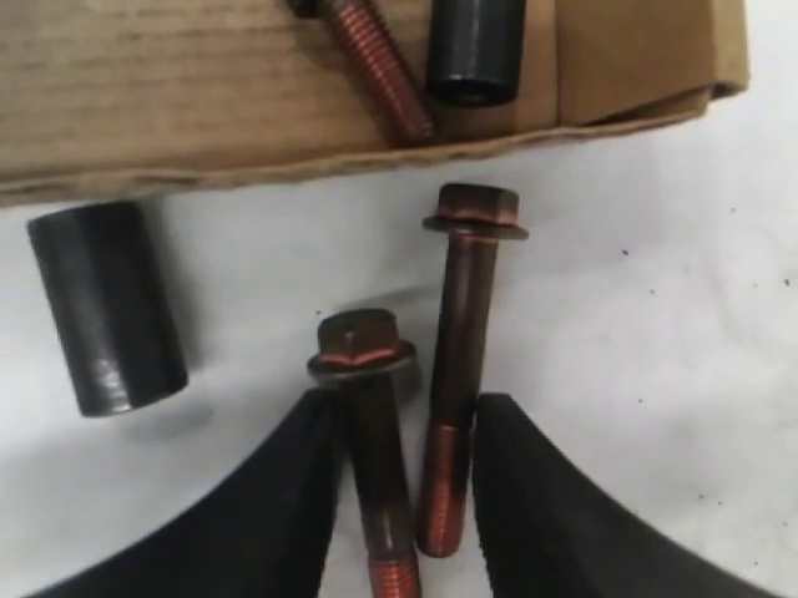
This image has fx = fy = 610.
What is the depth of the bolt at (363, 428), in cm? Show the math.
Real size: about 4.5 cm
Edge pixels: (361, 311), (366, 543)
Size in the image = sqrt((366 - 361)^2 + (543 - 311)^2) = 232 px
Distance = focal length * real size / size in the image = 610 * 4.5 / 232 = 11.8 cm
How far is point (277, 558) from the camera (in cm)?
8.3
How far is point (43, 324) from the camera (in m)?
0.112
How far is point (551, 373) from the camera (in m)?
0.134
